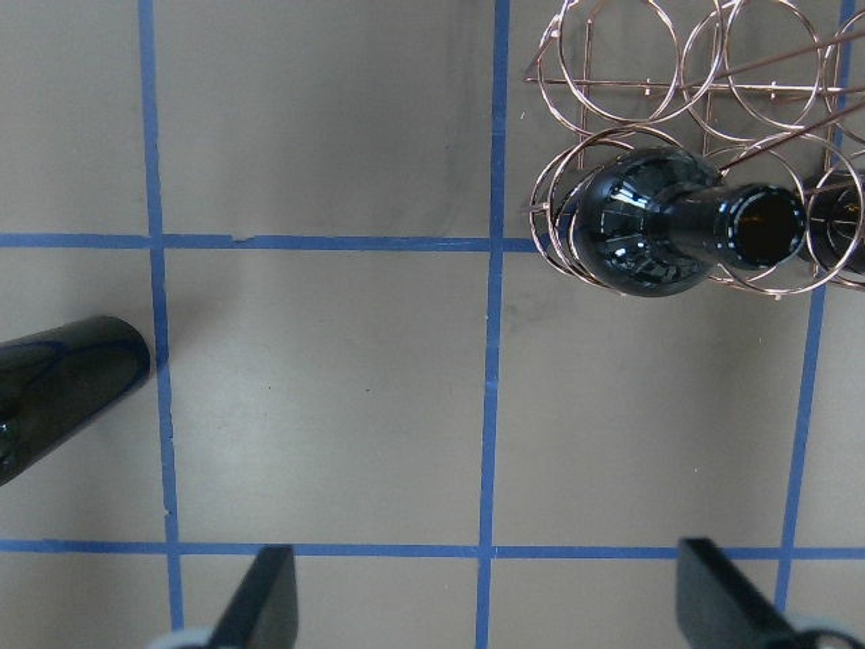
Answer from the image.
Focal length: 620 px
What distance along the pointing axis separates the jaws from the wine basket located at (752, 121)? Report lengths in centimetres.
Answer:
29.4
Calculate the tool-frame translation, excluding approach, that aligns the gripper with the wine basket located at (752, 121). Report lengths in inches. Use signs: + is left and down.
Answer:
[-8.2, -6.9]
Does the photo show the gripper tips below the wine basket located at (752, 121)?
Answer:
yes
